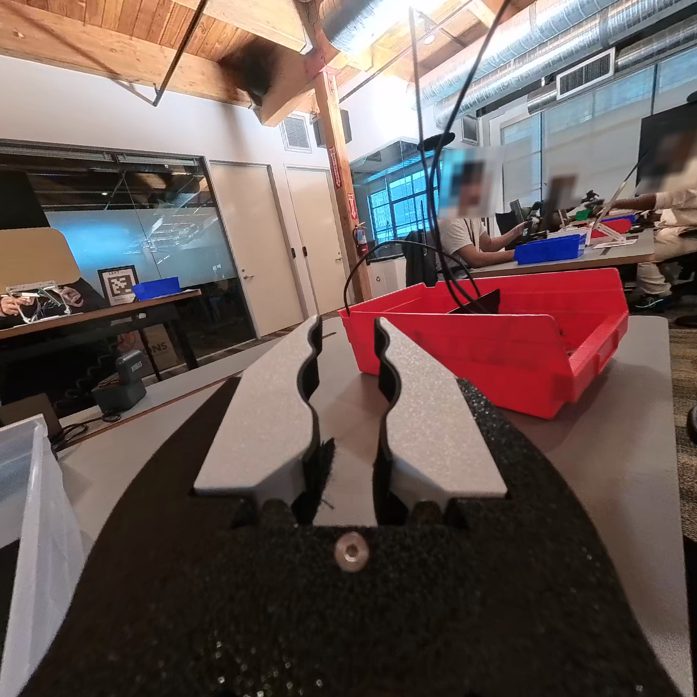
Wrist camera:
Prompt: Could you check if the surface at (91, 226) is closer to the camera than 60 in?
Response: no

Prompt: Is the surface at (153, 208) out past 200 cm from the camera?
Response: yes

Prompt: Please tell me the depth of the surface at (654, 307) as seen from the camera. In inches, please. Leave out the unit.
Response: 94.5

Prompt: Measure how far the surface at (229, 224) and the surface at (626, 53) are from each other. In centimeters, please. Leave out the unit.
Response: 613.6

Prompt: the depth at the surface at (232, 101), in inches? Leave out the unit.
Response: 148.7

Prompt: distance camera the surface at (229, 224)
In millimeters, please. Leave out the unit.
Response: 4006

